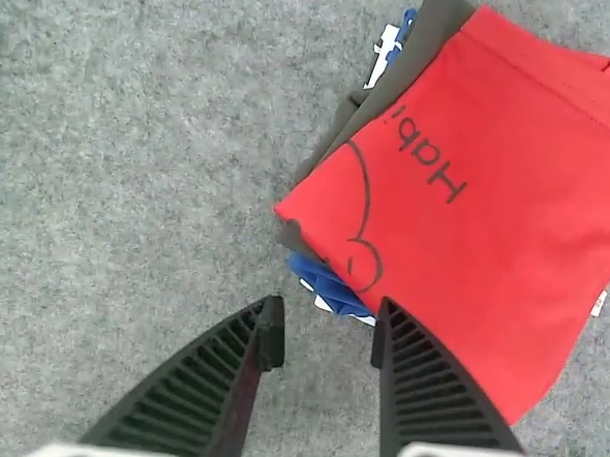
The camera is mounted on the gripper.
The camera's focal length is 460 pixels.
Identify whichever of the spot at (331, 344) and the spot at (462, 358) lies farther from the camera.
the spot at (331, 344)

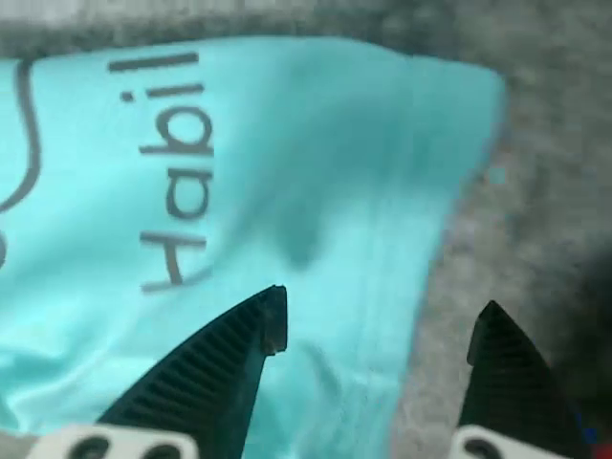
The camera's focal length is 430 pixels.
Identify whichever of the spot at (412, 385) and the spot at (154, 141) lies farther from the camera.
the spot at (412, 385)

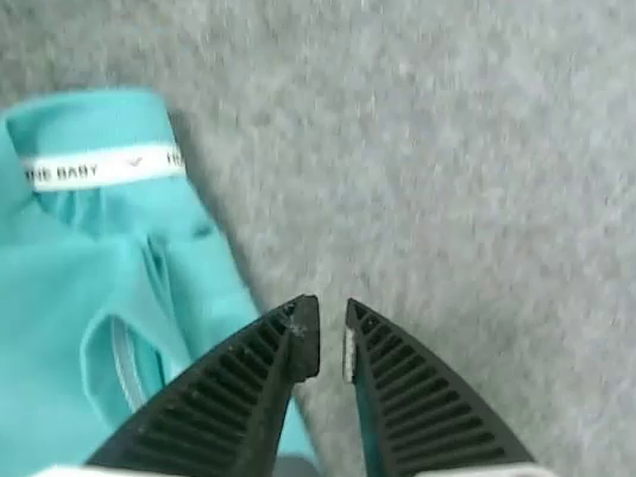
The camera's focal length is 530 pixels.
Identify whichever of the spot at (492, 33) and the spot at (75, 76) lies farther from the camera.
the spot at (492, 33)

